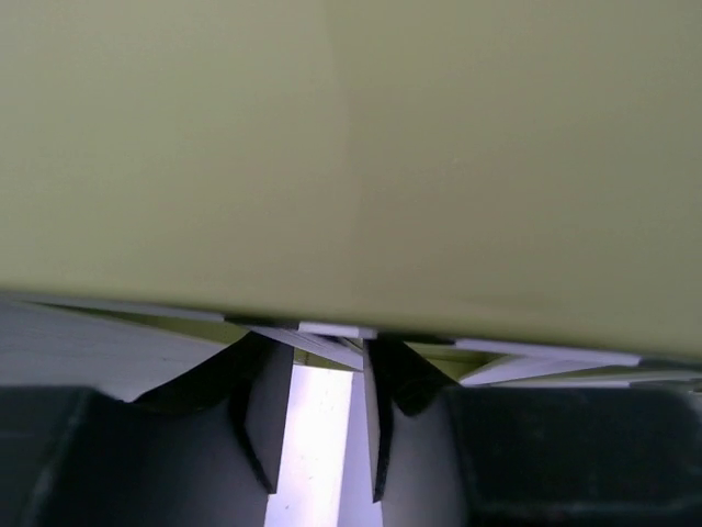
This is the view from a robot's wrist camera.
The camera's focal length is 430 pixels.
- the surface at [69, 347] distance to camera (centimetres): 12.8
- the chest at [351, 143] or the surface at [516, 468] in front: surface at [516, 468]
- distance from camera to the surface at [480, 166] (centimetres): 5.1
